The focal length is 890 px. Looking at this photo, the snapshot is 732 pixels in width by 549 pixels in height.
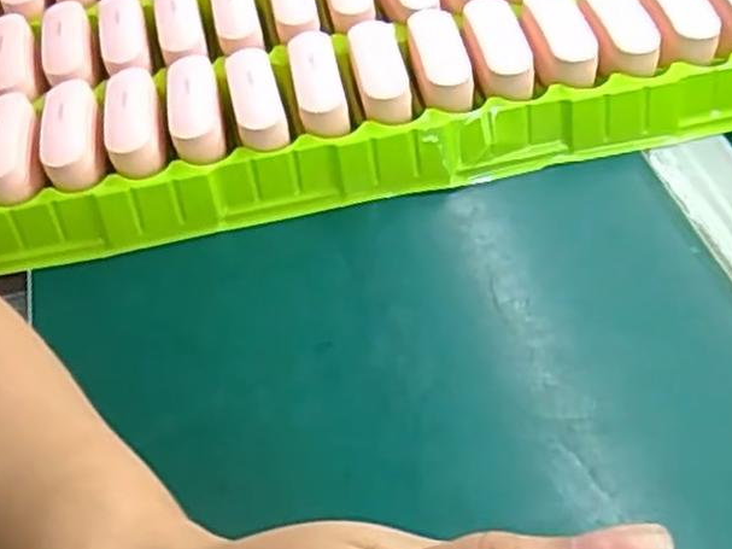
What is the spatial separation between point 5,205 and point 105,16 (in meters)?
0.122

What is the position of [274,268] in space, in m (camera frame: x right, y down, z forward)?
(-0.043, -0.003, 0.408)

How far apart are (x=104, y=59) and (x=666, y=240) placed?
0.962 feet

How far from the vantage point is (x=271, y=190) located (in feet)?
1.384

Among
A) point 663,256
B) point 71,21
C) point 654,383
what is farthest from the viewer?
point 71,21

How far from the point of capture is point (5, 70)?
0.447m

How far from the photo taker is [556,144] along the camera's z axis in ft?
1.420

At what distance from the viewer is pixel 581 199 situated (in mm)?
421

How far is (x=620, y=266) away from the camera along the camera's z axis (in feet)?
1.271

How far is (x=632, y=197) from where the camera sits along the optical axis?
41.8 centimetres

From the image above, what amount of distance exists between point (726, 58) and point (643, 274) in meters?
0.130

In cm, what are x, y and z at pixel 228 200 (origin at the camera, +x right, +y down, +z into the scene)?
(-6.7, -3.6, 42.1)

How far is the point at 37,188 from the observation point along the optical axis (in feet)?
1.359

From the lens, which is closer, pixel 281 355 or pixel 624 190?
pixel 281 355

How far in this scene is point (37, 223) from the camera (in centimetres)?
40.9

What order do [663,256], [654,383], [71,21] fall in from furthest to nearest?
[71,21] → [663,256] → [654,383]

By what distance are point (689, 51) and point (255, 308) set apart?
24.1 centimetres

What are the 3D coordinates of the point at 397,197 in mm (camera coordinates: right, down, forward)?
(15, -38, 431)

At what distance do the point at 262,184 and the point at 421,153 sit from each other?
77 millimetres

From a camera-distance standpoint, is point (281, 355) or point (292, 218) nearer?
point (281, 355)

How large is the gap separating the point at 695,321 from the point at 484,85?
15.2 centimetres

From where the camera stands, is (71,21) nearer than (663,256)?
No

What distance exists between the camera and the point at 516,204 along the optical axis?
1.386 ft
